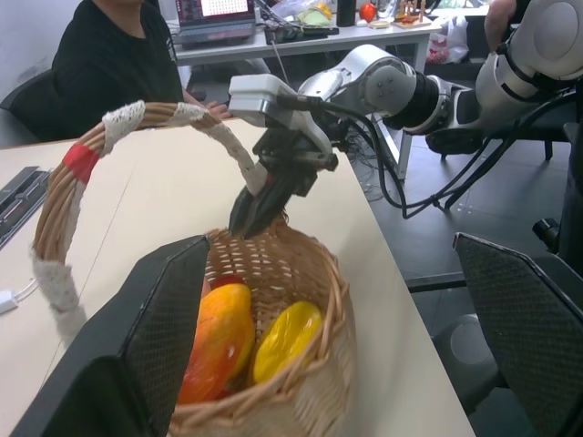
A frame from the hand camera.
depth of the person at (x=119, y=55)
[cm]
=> ~91.0 centimeters.
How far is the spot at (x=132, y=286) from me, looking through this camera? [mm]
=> ~70 millimeters.
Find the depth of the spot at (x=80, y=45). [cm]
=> ~87.6 centimeters.
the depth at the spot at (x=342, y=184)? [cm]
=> ~55.8 centimeters.
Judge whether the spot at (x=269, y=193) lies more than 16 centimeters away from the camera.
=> Yes.
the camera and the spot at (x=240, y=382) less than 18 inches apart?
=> Yes.
